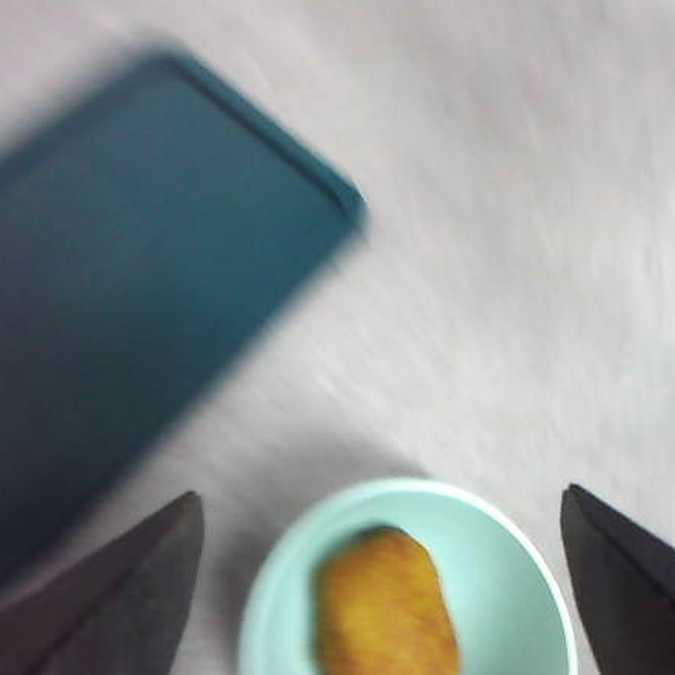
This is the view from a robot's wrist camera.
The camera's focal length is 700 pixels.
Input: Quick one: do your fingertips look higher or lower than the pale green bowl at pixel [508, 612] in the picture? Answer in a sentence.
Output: In the picture, the fingertips appear higher than the pale green bowl at pixel [508, 612].
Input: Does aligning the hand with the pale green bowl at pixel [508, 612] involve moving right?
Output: Yep.
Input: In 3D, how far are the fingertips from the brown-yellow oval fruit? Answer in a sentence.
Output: The separation between the fingertips and the brown-yellow oval fruit measures 6.3 inches.
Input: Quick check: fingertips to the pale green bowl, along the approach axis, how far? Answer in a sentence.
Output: Measured along the approach axis, the fingertips are short of the pale green bowl by 5.1 inches.
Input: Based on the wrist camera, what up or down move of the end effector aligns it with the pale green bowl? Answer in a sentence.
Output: For the arm to point straight at the pale green bowl, its up/down shift in the gripper's own frame is 5.4 inches down.
